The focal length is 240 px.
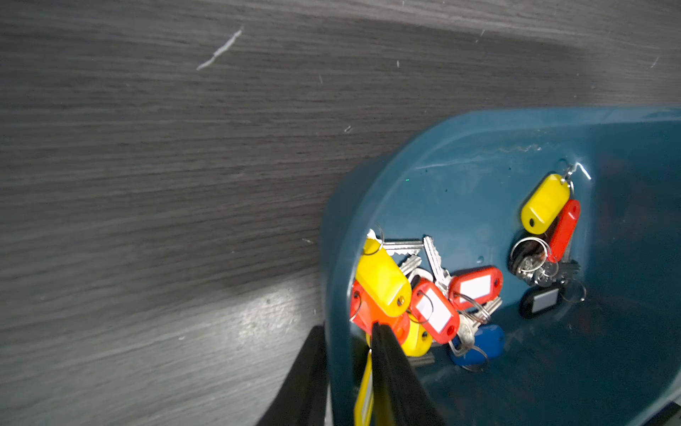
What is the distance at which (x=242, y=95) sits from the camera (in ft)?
0.329

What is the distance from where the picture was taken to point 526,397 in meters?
0.132

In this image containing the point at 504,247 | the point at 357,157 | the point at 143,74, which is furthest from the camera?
the point at 504,247

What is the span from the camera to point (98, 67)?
3.28 inches

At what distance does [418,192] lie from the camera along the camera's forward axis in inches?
5.08

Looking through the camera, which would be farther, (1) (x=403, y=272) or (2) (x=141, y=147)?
(1) (x=403, y=272)

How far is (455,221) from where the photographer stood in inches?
5.55

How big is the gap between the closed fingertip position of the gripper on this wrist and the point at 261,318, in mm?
46

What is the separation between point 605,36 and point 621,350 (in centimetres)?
20.7

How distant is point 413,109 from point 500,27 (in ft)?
0.248

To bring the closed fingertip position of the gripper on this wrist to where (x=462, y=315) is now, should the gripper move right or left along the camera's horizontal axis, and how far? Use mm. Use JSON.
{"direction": "right", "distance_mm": 73}

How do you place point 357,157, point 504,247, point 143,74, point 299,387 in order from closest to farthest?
point 299,387, point 143,74, point 357,157, point 504,247

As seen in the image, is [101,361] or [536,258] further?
[536,258]

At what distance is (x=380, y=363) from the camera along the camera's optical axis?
74 mm

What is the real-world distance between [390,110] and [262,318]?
11.9 cm

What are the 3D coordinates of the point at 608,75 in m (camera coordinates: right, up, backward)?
(0.207, 0.096, -0.185)

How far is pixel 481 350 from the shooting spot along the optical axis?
151 mm

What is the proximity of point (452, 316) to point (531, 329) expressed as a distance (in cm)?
8.0

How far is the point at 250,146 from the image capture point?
104mm

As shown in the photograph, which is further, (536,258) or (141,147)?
(536,258)

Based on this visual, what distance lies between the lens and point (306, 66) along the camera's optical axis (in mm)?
107

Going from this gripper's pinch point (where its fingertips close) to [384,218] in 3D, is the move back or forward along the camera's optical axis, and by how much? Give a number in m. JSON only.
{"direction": "forward", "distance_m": 0.029}

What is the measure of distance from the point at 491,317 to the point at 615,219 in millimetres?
109

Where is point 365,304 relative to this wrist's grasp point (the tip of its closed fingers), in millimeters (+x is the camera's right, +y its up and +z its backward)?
(10, 8, -17)

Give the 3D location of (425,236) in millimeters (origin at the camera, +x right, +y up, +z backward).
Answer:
(46, -15, -135)

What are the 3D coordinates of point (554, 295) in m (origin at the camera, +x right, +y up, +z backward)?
(0.154, -0.060, -0.174)

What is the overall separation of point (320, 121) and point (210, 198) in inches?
2.30
